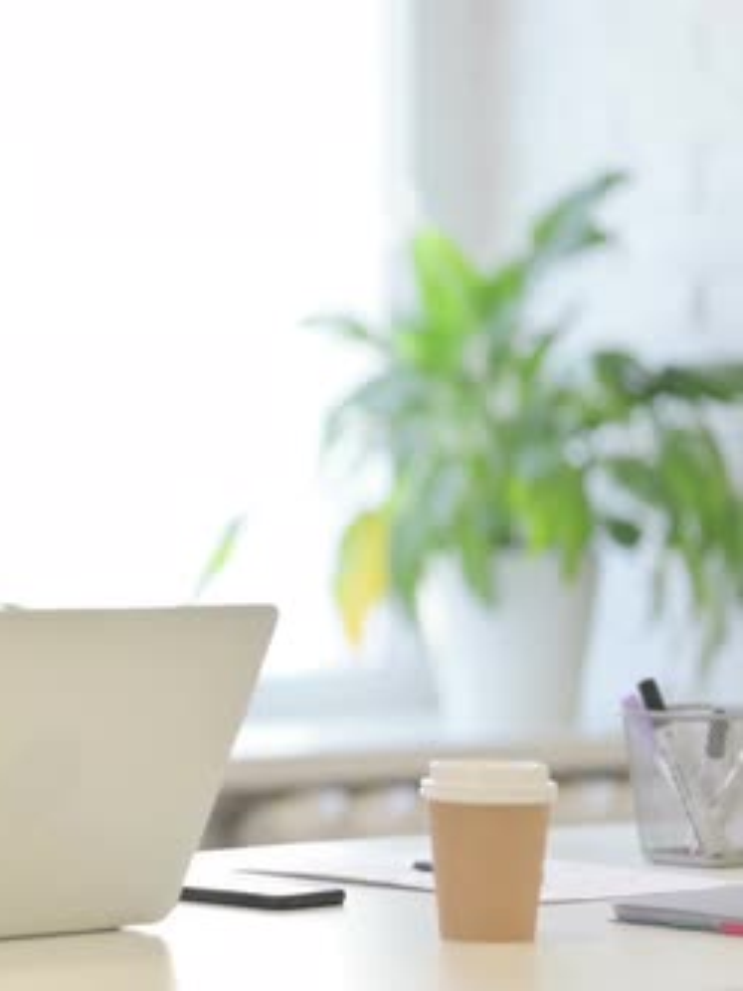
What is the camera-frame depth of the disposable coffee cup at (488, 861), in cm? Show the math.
Edges: (488, 759), (488, 942)
True size across the line of sight ≈ 11.3 cm
Size in pixels = 942 − 759 = 183 px
Focal length ≈ 5110 px
Distance = focal length × true size ÷ size in pixels = 5110 × 11.3 ÷ 183 = 315.5 cm
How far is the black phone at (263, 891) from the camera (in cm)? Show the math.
Edges: (182, 887), (344, 901)
True size across the line of sight ≈ 10.7 cm
Size in pixels = √((344 − 182)² + (901 − 887)²) = 163 px
Distance = focal length × true size ÷ size in pixels = 5110 × 10.7 ÷ 163 = 335.4 cm
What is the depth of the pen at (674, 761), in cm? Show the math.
Edges: (656, 680), (656, 863)
True size across the line of sight ≈ 12.7 cm
Size in pixels = 863 − 680 = 183 px
Distance = focal length × true size ÷ size in pixels = 5110 × 12.7 ÷ 183 = 354.6 cm
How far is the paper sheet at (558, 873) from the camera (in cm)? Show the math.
Edges: (234, 851), (699, 888)
True size across the line of sight ≈ 31.9 cm
Size in pixels = √((699 − 234)² + (888 − 851)²) = 466 px
Distance = focal length × true size ÷ size in pixels = 5110 × 31.9 ÷ 466 = 349.8 cm
